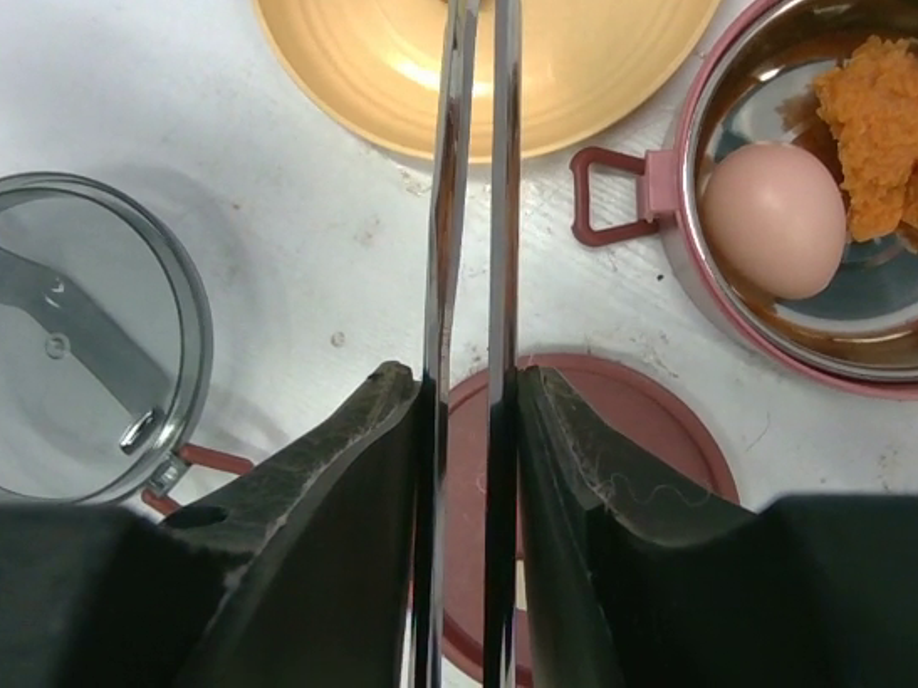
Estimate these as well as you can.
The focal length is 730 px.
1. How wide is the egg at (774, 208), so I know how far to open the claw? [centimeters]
Close to 5.5 cm.
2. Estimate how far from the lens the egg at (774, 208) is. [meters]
Estimated at 0.254 m.
